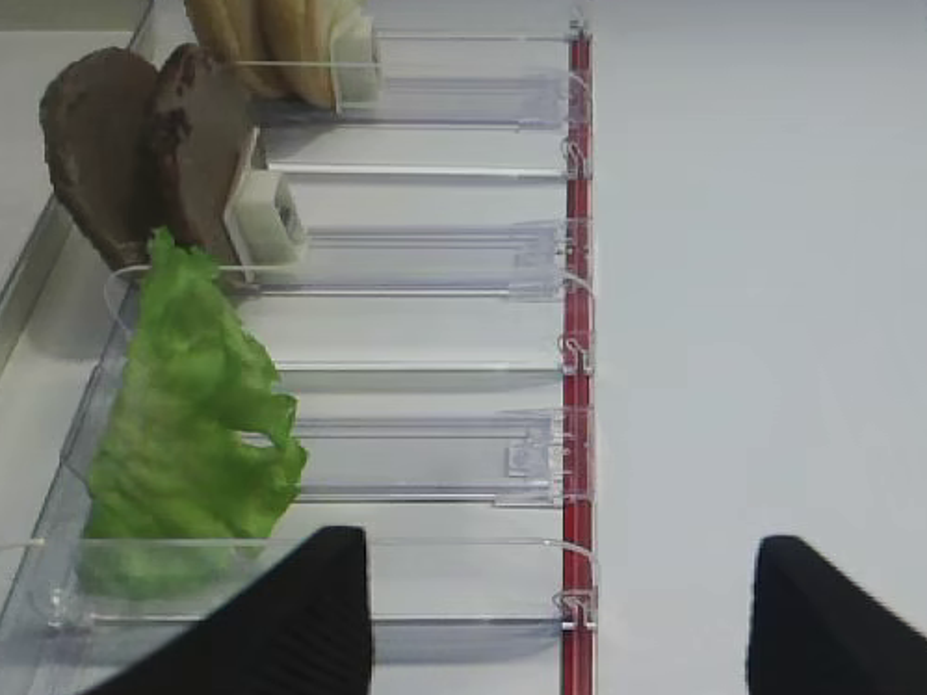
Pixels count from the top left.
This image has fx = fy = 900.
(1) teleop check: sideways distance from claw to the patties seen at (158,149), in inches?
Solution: left: 5.5
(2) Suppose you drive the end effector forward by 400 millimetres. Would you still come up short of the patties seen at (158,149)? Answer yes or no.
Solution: No.
